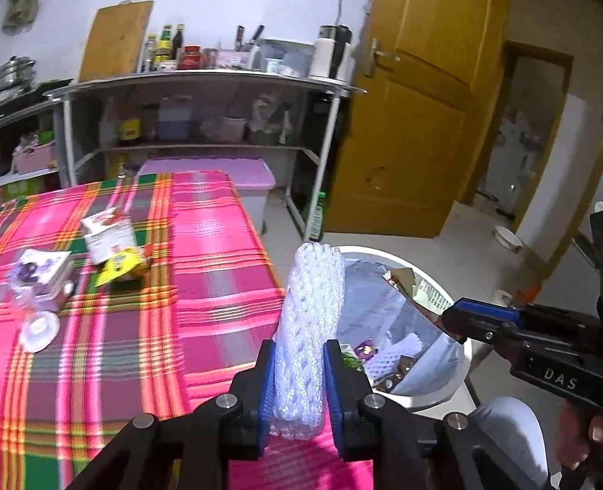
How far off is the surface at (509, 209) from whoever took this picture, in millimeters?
Approx. 2761 mm

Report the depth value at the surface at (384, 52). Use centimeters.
Approx. 92.5 cm

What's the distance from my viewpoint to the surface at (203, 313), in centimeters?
Approx. 21.7 cm

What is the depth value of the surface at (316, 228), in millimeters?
Approx. 1260 mm

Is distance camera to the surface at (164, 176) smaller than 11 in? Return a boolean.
False

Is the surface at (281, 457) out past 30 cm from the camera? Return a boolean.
False

